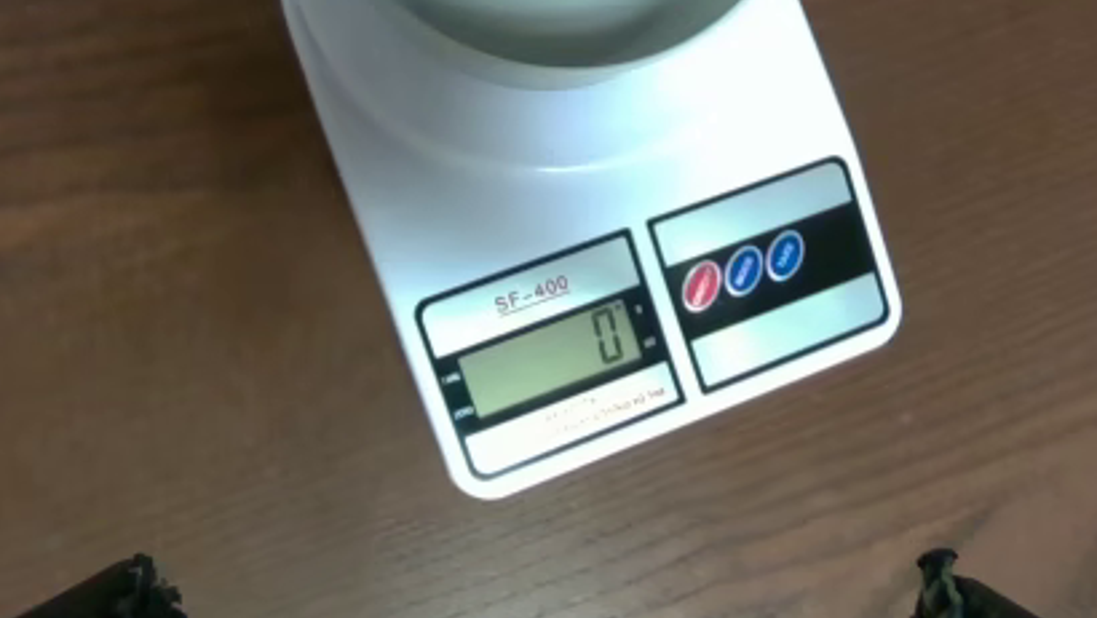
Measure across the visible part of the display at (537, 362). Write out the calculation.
True span ≈ 5.1 cm
Edge pixels: (470, 388), (633, 327)
Apparent span = √((633 - 470)² + (388 - 327)²) = 174 px
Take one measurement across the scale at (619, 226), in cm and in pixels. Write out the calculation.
True span ≈ 15.0 cm
Edge pixels: (352, 200), (810, 35)
Apparent span = √((810 - 352)² + (200 - 35)²) = 487 px
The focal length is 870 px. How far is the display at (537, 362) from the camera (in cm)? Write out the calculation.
Depth = focal length · true span / apparent span = 870 · 5.1 / 174 = 25.5 cm
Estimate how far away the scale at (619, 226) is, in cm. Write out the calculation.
Depth = focal length · true span / apparent span = 870 · 15.0 / 487 = 26.8 cm
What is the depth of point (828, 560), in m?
0.282
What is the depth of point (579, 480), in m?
0.272
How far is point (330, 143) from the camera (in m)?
0.245
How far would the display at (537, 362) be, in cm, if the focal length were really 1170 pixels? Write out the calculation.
Depth = focal length · true span / apparent span = 1170 · 5.1 / 174 = 34.3 cm
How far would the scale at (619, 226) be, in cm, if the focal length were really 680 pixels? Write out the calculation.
Depth = focal length · true span / apparent span = 680 · 15.0 / 487 = 20.9 cm
